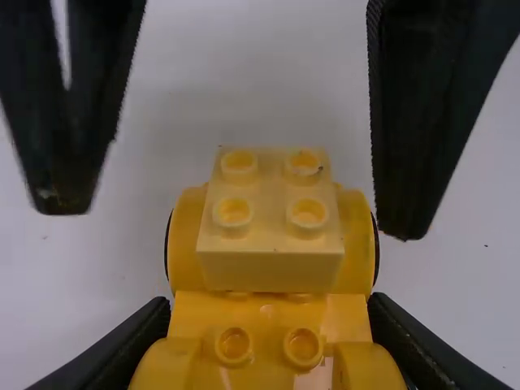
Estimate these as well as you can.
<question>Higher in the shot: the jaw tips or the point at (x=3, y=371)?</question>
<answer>the jaw tips</answer>
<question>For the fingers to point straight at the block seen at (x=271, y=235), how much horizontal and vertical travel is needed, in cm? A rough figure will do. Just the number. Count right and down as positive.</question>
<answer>0, -4</answer>
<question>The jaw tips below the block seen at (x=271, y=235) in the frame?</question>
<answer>yes</answer>
